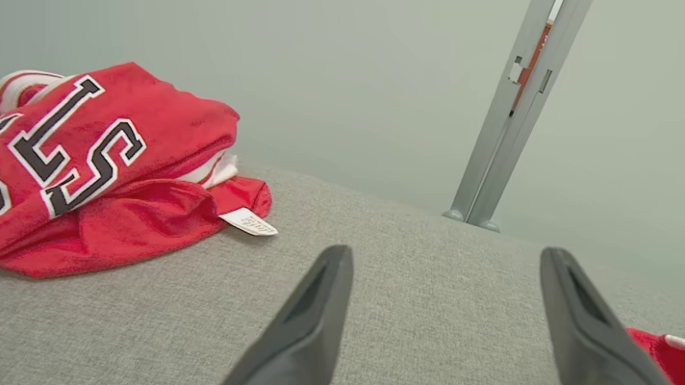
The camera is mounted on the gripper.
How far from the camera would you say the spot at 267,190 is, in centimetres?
38
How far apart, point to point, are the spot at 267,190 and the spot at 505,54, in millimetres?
449
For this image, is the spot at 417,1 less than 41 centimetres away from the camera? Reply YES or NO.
NO.
